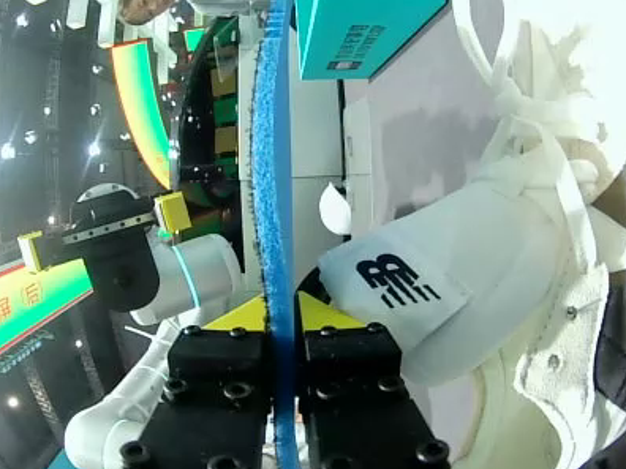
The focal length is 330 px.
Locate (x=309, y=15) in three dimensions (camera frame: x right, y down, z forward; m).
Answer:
(-0.001, -0.438, 0.571)

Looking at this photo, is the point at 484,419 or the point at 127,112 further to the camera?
the point at 127,112

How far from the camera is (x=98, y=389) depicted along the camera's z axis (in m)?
5.436

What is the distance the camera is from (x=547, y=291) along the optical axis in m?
0.084

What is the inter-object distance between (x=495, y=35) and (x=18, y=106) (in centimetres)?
582.7

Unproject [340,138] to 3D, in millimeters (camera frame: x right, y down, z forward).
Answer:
(222, -748, 2543)

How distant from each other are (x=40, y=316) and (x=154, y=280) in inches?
239.15

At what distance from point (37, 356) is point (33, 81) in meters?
4.627

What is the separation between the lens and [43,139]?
4025mm

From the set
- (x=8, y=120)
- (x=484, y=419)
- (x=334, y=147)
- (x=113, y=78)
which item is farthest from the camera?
(x=113, y=78)

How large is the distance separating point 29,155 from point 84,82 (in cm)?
186.9

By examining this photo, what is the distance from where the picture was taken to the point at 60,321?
15.376 ft

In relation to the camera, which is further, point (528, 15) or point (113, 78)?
point (113, 78)

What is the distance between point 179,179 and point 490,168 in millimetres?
2729

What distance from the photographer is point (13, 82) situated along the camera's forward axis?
10.233 ft

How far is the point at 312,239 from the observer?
2.690 m

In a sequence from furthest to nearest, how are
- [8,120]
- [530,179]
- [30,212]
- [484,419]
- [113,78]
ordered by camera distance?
1. [113,78]
2. [30,212]
3. [8,120]
4. [484,419]
5. [530,179]

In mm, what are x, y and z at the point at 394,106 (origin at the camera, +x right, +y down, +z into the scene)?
(133, -199, 496)

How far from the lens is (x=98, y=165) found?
17.850 ft

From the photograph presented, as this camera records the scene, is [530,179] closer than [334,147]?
Yes

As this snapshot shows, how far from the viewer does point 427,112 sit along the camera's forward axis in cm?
38.0

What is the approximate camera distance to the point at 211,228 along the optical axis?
2732 millimetres

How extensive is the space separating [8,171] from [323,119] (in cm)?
471.0
